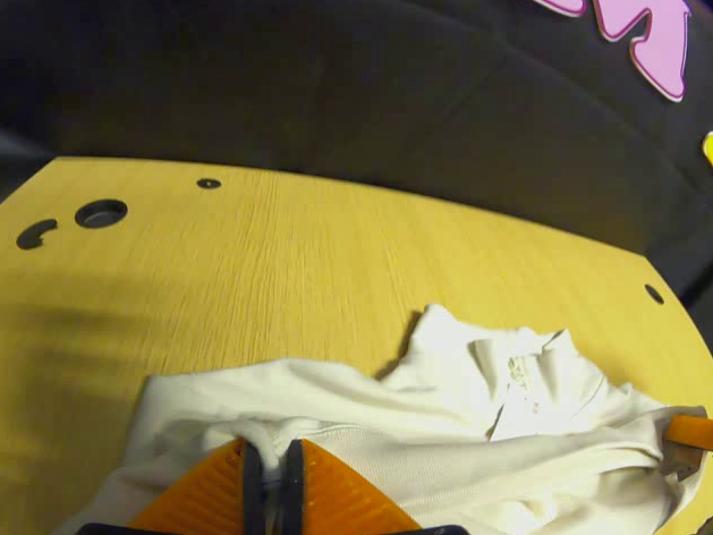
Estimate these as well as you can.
| the spot at pixel (x=246, y=351) distance from viewpoint | 8.6 inches. |
| the spot at pixel (x=282, y=432) depth from viewpoint | 5.6 inches. |
| the spot at pixel (x=149, y=453) depth estimate | 5.3 inches. |
| the spot at pixel (x=271, y=48) or the spot at pixel (x=340, y=498) farther away | The spot at pixel (x=271, y=48). |
| foreground pick, the spot at pixel (x=195, y=410) vs the spot at pixel (x=249, y=200) | The spot at pixel (x=195, y=410). |
| dist the spot at pixel (x=282, y=432) to the spot at pixel (x=340, y=498) | 2.4 inches. |
